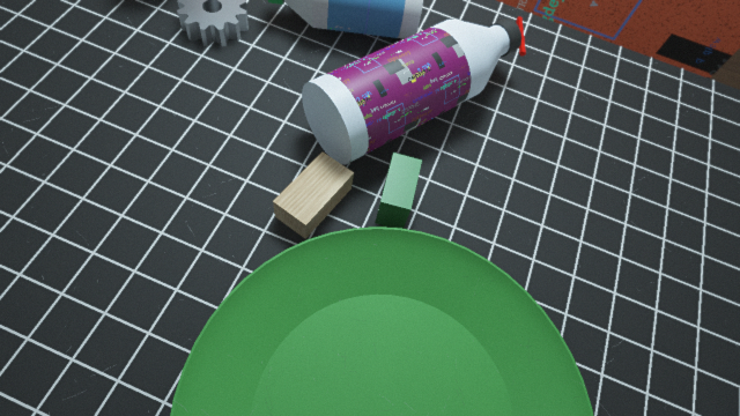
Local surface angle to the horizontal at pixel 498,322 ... 26°
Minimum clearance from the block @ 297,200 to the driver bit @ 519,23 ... 22.6 centimeters
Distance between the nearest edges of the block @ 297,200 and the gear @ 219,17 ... 15.2 centimeters
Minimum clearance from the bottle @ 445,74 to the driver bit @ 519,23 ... 3.0 centimeters
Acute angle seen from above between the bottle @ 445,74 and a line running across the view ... 36°
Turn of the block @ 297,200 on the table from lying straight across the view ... 54°
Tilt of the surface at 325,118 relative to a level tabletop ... 90°
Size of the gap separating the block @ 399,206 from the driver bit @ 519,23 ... 18.8 centimeters
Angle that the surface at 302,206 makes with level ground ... 0°
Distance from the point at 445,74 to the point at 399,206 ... 11.1 centimeters
